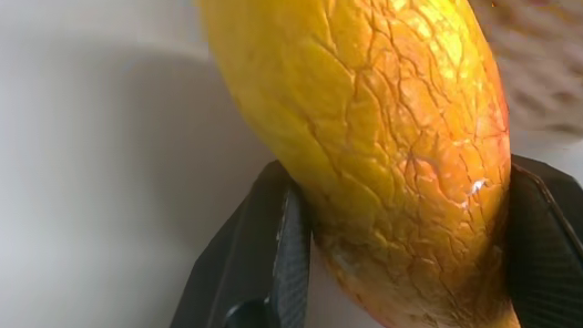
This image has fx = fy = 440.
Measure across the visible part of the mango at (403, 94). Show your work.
Physical size ≈ 3.9 cm
Edges: (280, 163), (488, 47)
Size in pixels = sqrt((488 - 280)^2 + (163 - 47)^2) = 238 px
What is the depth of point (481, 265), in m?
0.074
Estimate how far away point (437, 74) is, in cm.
6.5
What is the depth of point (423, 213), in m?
0.068
